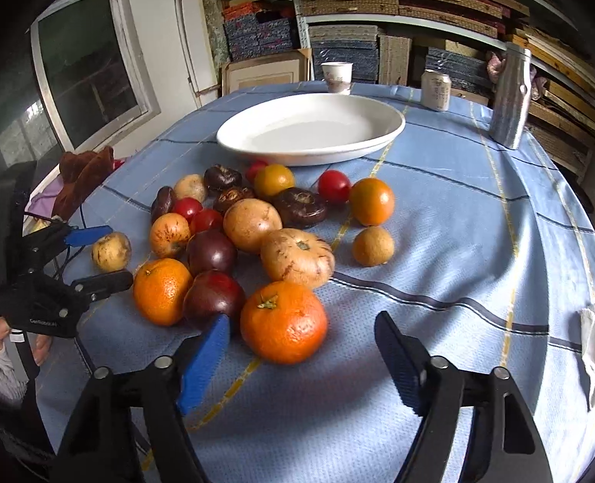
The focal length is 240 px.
Prompt: Next: the surface at (208, 361) or the surface at (238, 219), which is closer to the camera?
Options: the surface at (208, 361) | the surface at (238, 219)
Response: the surface at (208, 361)

Prompt: Which lies at the greater depth: the surface at (329, 190) or the white dish near (309, 126)?
Options: the surface at (329, 190) | the white dish near (309, 126)
Response: the white dish near (309, 126)

Prompt: How distant is the blue tablecloth near (455, 230) from the surface at (329, 190)?
Options: 8 inches | 13 inches | 5 inches
Response: 5 inches

Prompt: Of the surface at (157, 353) and the blue tablecloth near (455, 230), which is a longer way from the camera?
Options: the blue tablecloth near (455, 230) | the surface at (157, 353)
Response: the blue tablecloth near (455, 230)

Prompt: Find the depth of the surface at (215, 166).
Options: 5 inches | 9 inches
Response: 9 inches

